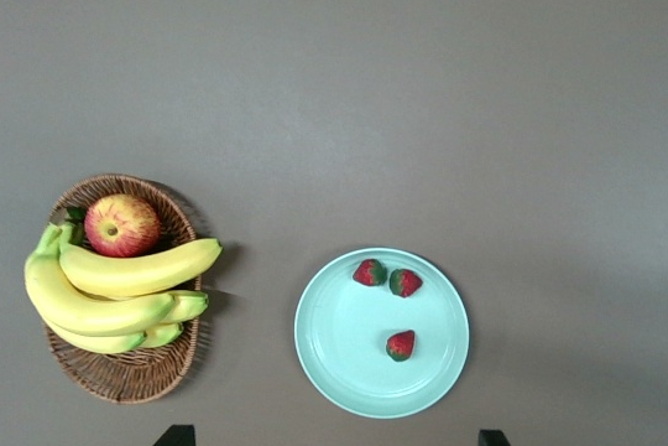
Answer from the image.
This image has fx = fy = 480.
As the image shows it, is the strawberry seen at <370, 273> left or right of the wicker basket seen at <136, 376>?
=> right
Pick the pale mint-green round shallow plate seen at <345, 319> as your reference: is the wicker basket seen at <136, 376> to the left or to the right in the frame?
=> left
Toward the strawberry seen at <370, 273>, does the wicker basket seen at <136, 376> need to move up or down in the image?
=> up
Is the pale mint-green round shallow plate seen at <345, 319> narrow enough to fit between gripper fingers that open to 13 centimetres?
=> no
